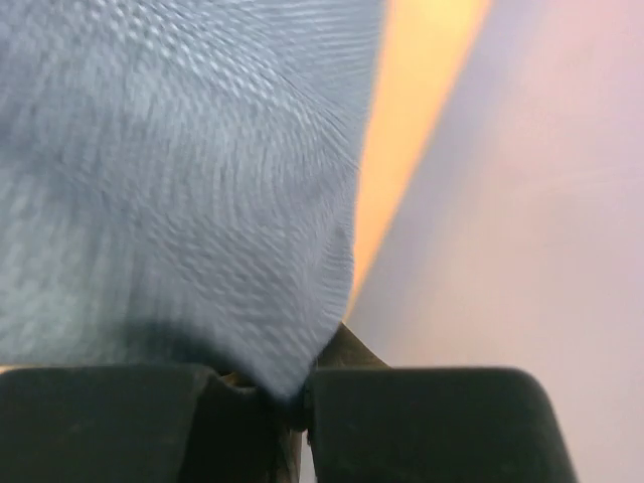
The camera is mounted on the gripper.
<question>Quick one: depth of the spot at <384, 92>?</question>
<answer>30 cm</answer>
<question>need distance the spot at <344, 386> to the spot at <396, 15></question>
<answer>31 cm</answer>
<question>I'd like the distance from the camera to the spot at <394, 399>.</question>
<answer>3 cm</answer>
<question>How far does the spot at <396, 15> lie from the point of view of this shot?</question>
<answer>28 cm</answer>
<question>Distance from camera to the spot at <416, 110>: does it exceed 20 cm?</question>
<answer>yes</answer>
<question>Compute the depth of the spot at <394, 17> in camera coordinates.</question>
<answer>28 cm</answer>
